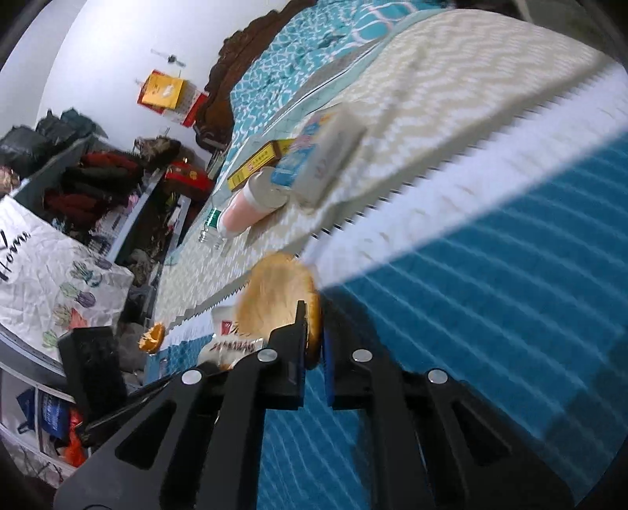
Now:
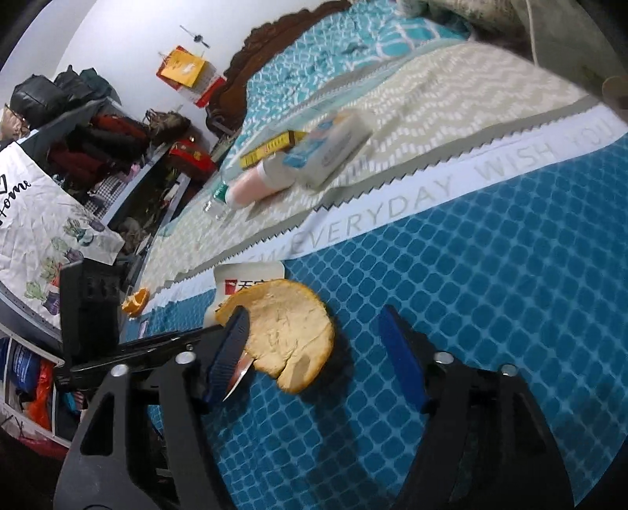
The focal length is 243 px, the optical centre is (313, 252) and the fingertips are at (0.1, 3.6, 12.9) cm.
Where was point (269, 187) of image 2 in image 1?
[260, 211]
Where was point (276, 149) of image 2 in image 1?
[262, 165]
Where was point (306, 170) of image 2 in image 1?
[297, 187]
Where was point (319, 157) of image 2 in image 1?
[310, 168]
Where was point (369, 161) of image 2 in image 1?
[370, 165]
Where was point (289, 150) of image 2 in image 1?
[276, 163]
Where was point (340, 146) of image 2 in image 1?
[332, 152]
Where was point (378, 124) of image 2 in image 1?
[372, 117]
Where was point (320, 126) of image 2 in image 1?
[305, 131]
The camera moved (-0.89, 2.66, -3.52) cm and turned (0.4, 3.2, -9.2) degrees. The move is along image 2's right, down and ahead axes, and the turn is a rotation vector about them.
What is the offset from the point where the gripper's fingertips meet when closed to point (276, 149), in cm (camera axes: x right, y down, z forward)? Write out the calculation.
Match in image 1: (262, 165)
Lens distortion: small
Corrected for the turn = (262, 165) rotated by (-0.4, -3.2, 9.2) degrees = (263, 158)
Disparity in x = 263 - 276 = -13 px
Pixels from centre = 263 - 313 = -50 px
Depth = (focal length * move right - pixels from centre * move ahead) / disparity = (243 * (-0.89) - (-50) * (-3.52)) / (-13) = (-216.27 - 176) / (-13) = -392.27 / (-13) = 30.2 cm
Right of the camera: about -4.9 cm
Down from the camera: about -13.8 cm
Offset = (right, down, depth) - fingertips = (-4.9, -13.8, 30.2) - (0.1, 3.6, 12.9) = (-5.0, -17.4, 17.3) cm
Would the fingertips close on that exact spot? no
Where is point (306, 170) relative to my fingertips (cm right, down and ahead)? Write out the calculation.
Match in image 1: (297, 187)
Lens distortion: too large to triangulate
Estimated depth: about 23.7 cm
Right of the camera: about -0.7 cm
Down from the camera: about -8.4 cm
Offset = (right, down, depth) - fingertips = (-0.7, -8.4, 23.7) - (0.1, 3.6, 12.9) = (-0.8, -12.0, 10.8) cm
Would the fingertips close on that exact spot? no
